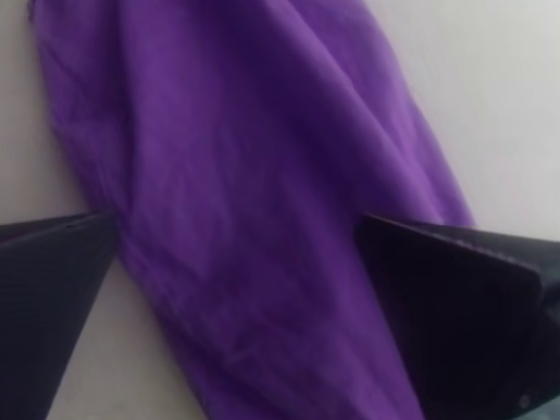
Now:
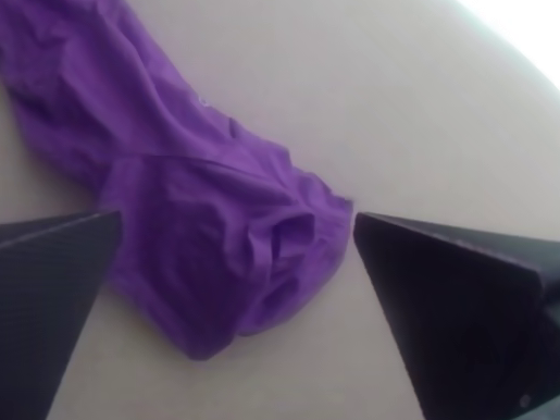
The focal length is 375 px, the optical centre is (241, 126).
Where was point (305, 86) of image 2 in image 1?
[516, 120]
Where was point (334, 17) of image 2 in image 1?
[554, 38]
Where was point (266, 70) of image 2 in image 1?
[477, 76]
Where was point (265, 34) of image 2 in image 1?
[480, 21]
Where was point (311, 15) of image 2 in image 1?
[532, 22]
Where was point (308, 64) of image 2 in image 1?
[524, 90]
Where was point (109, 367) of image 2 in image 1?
out of view
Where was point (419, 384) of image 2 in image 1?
on the gripper
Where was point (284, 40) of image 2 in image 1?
[501, 42]
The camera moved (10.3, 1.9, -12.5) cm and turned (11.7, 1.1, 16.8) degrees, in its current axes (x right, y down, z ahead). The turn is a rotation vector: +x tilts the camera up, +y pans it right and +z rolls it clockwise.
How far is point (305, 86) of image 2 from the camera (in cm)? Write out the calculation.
Match in image 1: (516, 120)
Lens distortion: too large to triangulate
Depth by eye ≈ 30.6 cm
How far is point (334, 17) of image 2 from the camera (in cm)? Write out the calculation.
Match in image 1: (554, 38)
Lens distortion: too large to triangulate
Depth by eye ≈ 32.5 cm
